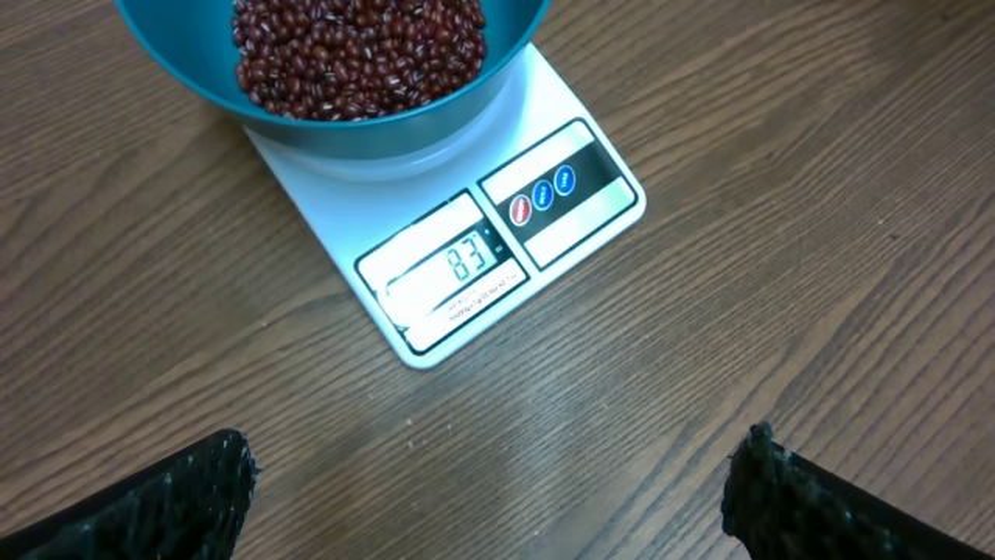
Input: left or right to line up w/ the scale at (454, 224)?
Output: Left
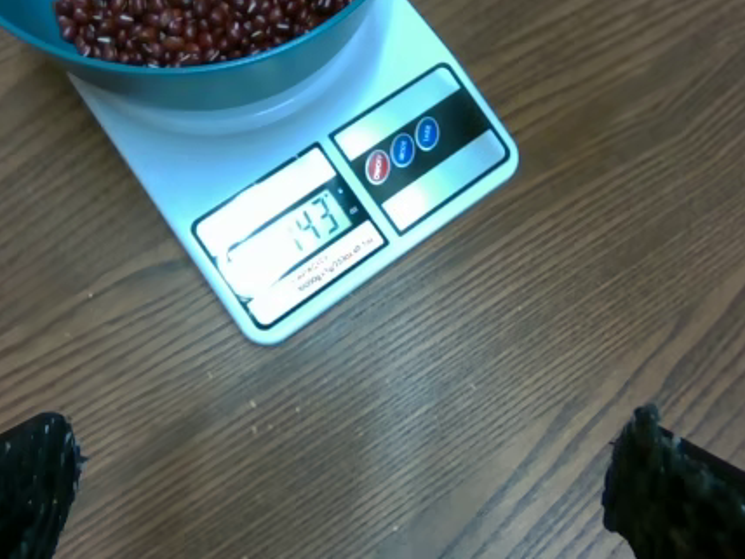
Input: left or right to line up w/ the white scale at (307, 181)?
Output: Left
